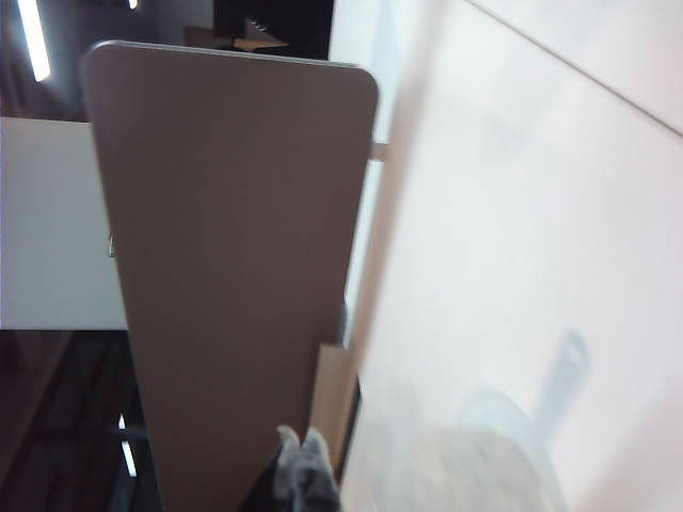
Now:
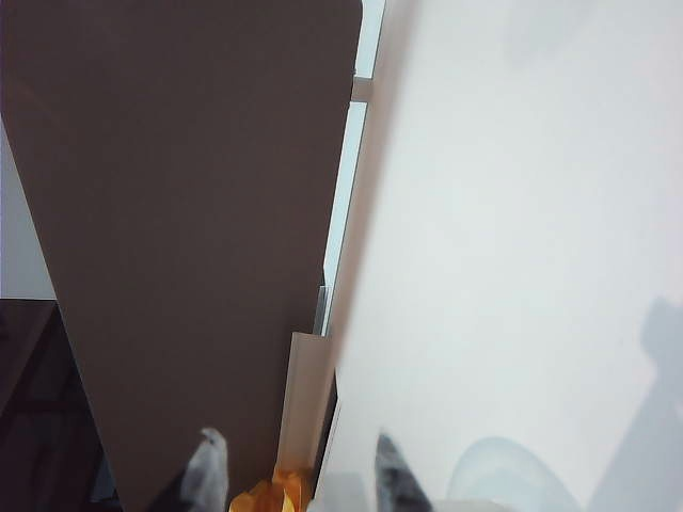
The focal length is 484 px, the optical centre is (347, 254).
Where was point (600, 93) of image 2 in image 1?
[525, 189]
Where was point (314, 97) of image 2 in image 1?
[340, 157]
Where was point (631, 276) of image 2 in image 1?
[541, 288]
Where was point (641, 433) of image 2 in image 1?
[548, 369]
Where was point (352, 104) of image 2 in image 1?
[371, 163]
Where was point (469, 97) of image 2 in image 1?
[457, 174]
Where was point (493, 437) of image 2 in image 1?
[479, 393]
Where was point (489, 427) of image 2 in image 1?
[476, 387]
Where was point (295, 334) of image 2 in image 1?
[322, 345]
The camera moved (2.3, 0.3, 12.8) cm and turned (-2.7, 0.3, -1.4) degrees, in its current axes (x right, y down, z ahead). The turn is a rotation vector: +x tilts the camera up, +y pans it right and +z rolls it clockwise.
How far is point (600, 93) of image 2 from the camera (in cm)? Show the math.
Match in image 1: (525, 189)
Lens distortion: small
With the camera's turn undone = (525, 189) rotated by (2.7, -0.3, 1.4) degrees = (525, 170)
Shift in y = 170 − 93 = 77 px
Pixels from centre = 170 − 254 = -84 px
Depth = (focal length × move down − pixels from centre × move ahead) / shift = (484 × 0.3 − (-84) × 12.8) / 77 = (145.2 − (-1075.2)) / 77 = 1220.4 / 77 = 15.8 cm
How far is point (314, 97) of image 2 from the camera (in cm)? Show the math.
Match in image 1: (340, 157)
Lens distortion: small
With the camera's turn undone = (340, 157) rotated by (2.7, -0.3, 1.4) degrees = (340, 133)
Shift in y = 133 − 97 = 36 px
Pixels from centre = 133 − 254 = -121 px
Depth = (focal length × move down − pixels from centre × move ahead) / shift = (484 × 0.3 − (-121) × 12.8) / 36 = (145.2 − (-1548.8)) / 36 = 1694 / 36 = 47.1 cm
